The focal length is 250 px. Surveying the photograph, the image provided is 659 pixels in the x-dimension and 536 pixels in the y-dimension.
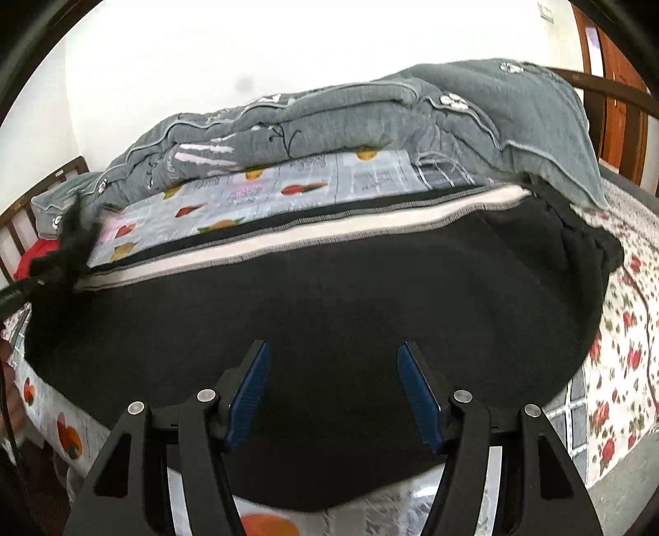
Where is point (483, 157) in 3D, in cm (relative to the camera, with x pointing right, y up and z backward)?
(28.6, 23.6, -38.3)

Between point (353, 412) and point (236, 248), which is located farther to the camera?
point (236, 248)

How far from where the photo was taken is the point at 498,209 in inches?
8.26

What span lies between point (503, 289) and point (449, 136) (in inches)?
15.56

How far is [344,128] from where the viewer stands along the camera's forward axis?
43.4cm

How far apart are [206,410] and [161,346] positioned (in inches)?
6.20

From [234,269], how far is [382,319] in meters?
0.154

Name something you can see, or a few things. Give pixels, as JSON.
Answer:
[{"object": "white wall", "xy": [247, 50]}]

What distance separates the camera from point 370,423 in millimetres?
116

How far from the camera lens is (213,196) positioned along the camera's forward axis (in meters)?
0.477

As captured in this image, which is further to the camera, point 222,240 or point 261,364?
point 222,240

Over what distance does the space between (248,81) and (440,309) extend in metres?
0.860

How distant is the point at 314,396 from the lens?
5.26 inches

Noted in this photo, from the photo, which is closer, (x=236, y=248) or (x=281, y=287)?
(x=281, y=287)

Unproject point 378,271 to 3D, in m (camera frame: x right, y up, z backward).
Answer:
(0.036, 0.008, -0.202)

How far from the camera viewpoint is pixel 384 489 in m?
0.090

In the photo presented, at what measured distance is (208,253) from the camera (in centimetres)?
27.0

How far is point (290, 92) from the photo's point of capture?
62.1cm
